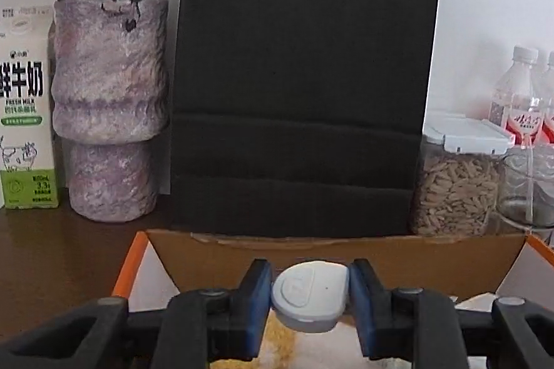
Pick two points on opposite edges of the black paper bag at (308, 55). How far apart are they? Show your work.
Physical span ≈ 25.1 cm
Opposite edges: (177, 44), (429, 67)
Span in the image = √((429 - 177)² + (67 - 44)²) = 253 px
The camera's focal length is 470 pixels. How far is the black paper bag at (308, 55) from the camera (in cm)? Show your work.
Depth = focal length × physical span / span in the image = 470 × 25.1 / 253 = 46.6 cm
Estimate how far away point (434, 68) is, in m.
0.577
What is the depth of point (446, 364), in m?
0.070
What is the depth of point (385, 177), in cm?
48.7
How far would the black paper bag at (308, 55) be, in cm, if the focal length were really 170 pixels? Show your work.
Depth = focal length × physical span / span in the image = 170 × 25.1 / 253 = 16.9 cm
